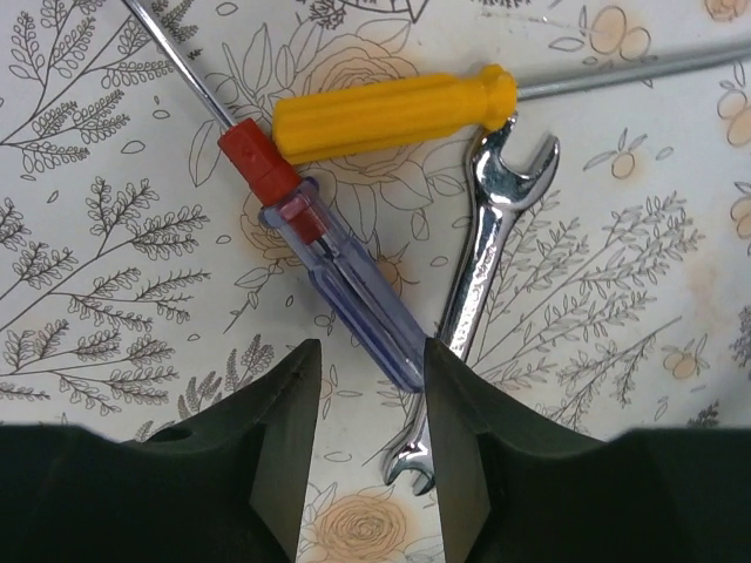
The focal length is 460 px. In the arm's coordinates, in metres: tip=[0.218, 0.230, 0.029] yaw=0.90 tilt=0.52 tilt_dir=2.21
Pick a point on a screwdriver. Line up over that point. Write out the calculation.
Screwdriver: at (343, 270)
Going straight down, the gripper lands at: (371, 343)
Gap right in the image ≈ -0.008 m
Gap up in the image ≈ 0.025 m
Image right, in the arm's axes = (cos(yaw), sin(yaw)) = (cos(0.90), sin(0.90)) = (0.622, 0.783)
Image up, in the arm's axes = (-sin(yaw), cos(yaw)) = (-0.783, 0.622)
Move = gap right · image right + gap up · image up = -0.008 · (0.622, 0.783) + 0.025 · (-0.783, 0.622) = (-0.025, 0.009) m
New position = tip + move = (0.218, 0.230) + (-0.025, 0.009) = (0.193, 0.239) m
Distance to move = √((-0.025)² + 0.009²) = 0.027 m
Lined up already (within 0.02 m)? 0.027 ≥ 0.02, so no
